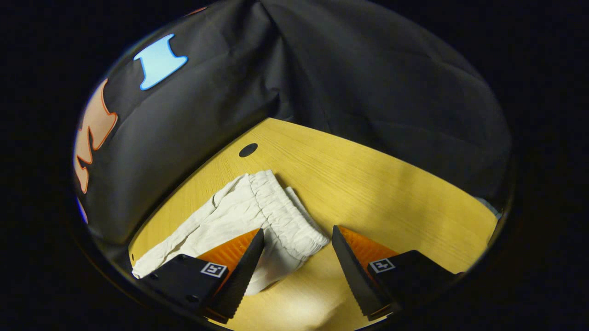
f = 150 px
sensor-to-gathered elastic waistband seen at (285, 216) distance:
143 mm
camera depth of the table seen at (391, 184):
153 mm
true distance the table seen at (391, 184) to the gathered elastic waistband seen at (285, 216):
133 mm
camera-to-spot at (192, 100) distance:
306 mm
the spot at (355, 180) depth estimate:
174 mm
